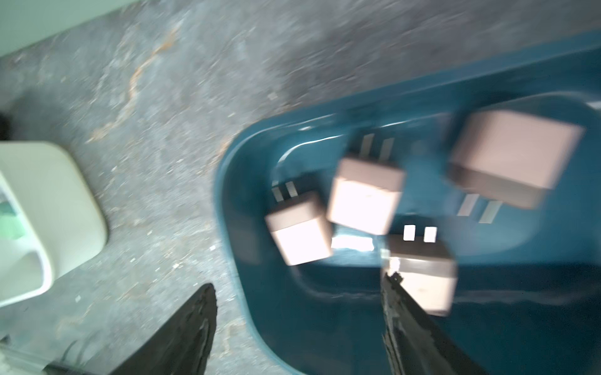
- Please tell me whether the point at (232,249) or the point at (295,283) is farther from the camera.
(a) the point at (232,249)
(b) the point at (295,283)
- (b) the point at (295,283)
- The point at (140,336) or the dark teal storage box at pixel (233,182): which one is nearer the camera?
(a) the dark teal storage box at pixel (233,182)
(b) the point at (140,336)
- (a) the dark teal storage box at pixel (233,182)
- Find the distance between the point at (279,188) and the camera.
(a) 37 cm
(b) 19 cm
- (b) 19 cm
- Judging from the image, how far is the point at (295,283) from the dark teal storage box at pixel (233,182)?
(a) 23 cm
(b) 2 cm
(c) 5 cm
(d) 11 cm
- (d) 11 cm
- If I'm looking through this camera, how far away is the point at (495,298)?
(a) 24 cm
(b) 15 cm
(c) 63 cm
(d) 39 cm
- (b) 15 cm
- From where this photo was taken, how far away is the point at (50,172)?
(a) 24 cm
(b) 12 cm
- (a) 24 cm
- depth from camera for the point at (306,327)
(a) 17 cm
(b) 10 cm
- (a) 17 cm
- For the log: distance between the point at (140,336) and the point at (279,188)?
(a) 63 cm
(b) 32 cm
- (b) 32 cm
